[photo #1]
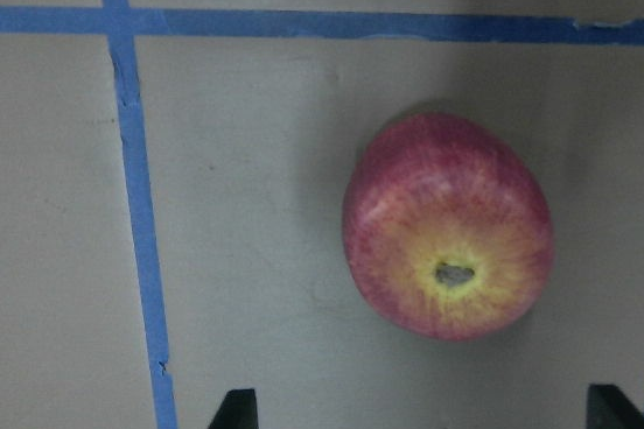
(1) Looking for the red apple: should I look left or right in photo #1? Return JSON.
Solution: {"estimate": "right"}
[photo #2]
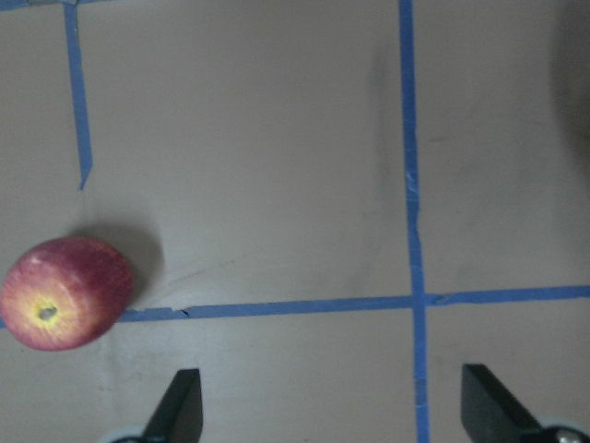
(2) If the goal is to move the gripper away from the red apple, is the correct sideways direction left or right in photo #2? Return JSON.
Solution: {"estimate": "right"}
